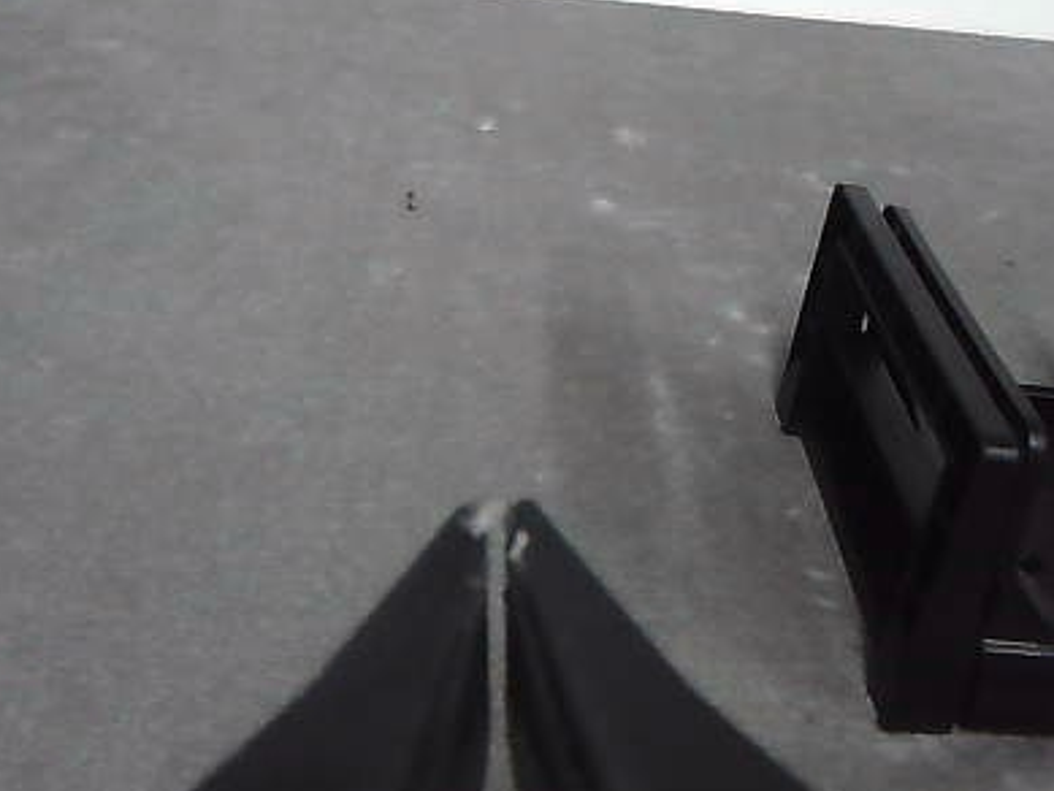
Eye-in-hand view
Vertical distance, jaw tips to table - 0.132 m
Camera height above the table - 0.218 m
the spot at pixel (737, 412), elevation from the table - 0.000 m
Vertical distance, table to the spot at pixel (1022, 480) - 0.071 m
